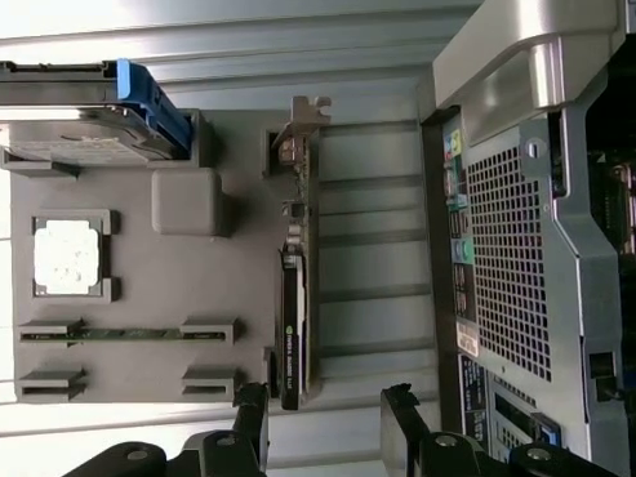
further back: the surface at (112,84) or the surface at (167,343): the surface at (167,343)
farther target (the surface at (556,423), the surface at (160,273)): the surface at (160,273)
the surface at (586,275) range from camera: 0.204 metres
